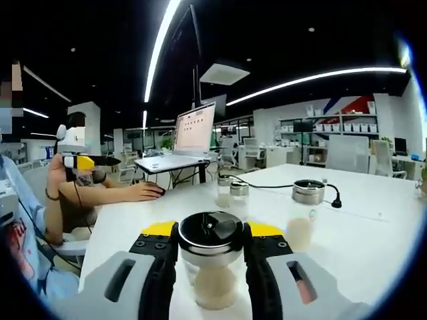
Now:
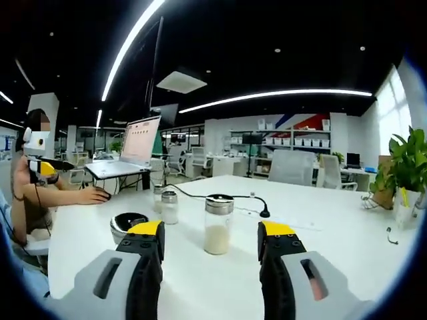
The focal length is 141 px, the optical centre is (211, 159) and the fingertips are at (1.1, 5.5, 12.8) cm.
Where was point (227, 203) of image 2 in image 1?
[318, 190]
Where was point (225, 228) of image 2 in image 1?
[308, 220]
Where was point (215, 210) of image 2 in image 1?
[305, 198]
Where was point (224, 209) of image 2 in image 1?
[315, 197]
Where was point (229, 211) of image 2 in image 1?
[319, 199]
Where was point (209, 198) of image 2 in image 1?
[296, 184]
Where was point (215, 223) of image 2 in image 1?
[299, 214]
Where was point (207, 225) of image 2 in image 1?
[290, 217]
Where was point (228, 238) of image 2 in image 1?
[311, 232]
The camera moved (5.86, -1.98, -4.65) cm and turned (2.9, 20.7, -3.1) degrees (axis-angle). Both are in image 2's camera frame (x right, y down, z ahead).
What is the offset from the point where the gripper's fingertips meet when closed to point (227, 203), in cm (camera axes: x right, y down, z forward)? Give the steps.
Same point in image 1: (318, 190)
Lens distortion: too large to triangulate
Depth ~ 24.1 cm
Right of the camera ~ 2.7 cm
Down from the camera ~ 7.9 cm
From the fingertips = (right, down, depth) - fingertips = (2.7, 7.9, 24.1) - (1.1, 5.5, 12.8) = (1.6, 2.4, 11.3) cm
Is that point where the fingertips would close? no
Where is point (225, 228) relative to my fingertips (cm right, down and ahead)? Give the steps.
Same point in image 1: (308, 220)
Lens distortion: too large to triangulate
Depth ~ 24.7 cm
Right of the camera ~ 2.5 cm
Down from the camera ~ 13.2 cm
From the fingertips = (right, down, depth) - fingertips = (2.5, 13.2, 24.7) - (1.1, 5.5, 12.8) = (1.4, 7.7, 11.9) cm
Is that point where the fingertips would close? no
